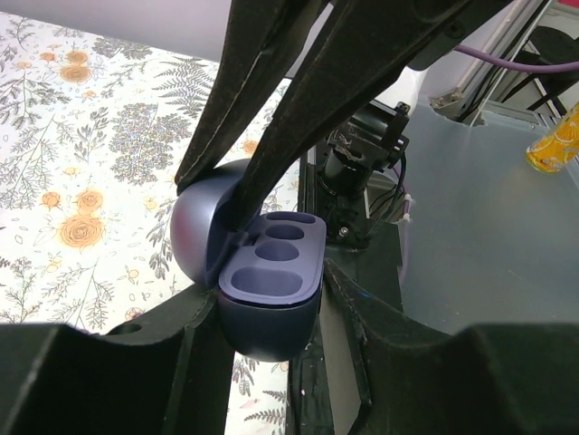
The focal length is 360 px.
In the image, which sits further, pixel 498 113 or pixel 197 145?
pixel 498 113

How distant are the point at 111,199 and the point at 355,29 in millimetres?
398

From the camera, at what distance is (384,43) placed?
0.069m

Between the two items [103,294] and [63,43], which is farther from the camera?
[63,43]

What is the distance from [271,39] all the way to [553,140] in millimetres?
698

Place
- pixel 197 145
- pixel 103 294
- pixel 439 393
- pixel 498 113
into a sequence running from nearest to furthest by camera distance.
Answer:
pixel 439 393 < pixel 197 145 < pixel 103 294 < pixel 498 113

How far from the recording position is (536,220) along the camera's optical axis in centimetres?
55.4

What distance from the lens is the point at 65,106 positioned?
0.475 m

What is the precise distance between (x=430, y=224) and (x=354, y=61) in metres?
0.468

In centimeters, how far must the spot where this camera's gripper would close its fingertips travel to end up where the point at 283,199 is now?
31.7

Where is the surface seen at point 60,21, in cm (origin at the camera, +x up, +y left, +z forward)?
(34.1, 38.0, 60.0)

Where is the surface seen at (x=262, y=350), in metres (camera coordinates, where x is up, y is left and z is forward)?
(-0.034, 0.005, 0.092)

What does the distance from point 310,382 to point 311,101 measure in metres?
0.319

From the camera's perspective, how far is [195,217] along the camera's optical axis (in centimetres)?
9.0

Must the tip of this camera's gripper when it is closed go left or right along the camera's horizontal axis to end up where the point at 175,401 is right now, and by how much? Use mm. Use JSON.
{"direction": "left", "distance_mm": 18}

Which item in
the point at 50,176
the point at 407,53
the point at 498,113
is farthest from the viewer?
the point at 498,113

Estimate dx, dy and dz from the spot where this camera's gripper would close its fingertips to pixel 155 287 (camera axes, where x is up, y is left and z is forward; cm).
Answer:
(-5.0, 12.8, 21.0)

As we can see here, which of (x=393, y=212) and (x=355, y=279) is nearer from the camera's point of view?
(x=355, y=279)

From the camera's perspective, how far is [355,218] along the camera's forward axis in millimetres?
458

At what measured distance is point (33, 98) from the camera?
47.1 cm

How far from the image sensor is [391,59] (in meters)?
0.071

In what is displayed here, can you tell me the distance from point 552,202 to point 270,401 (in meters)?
0.570

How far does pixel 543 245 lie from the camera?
1.724ft

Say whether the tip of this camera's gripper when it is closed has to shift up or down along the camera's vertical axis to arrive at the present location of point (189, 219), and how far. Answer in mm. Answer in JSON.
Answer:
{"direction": "up", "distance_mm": 18}

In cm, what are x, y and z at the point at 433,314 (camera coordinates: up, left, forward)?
(-11.0, -17.7, 41.4)

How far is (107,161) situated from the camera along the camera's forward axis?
0.437 meters

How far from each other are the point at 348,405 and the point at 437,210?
488 mm
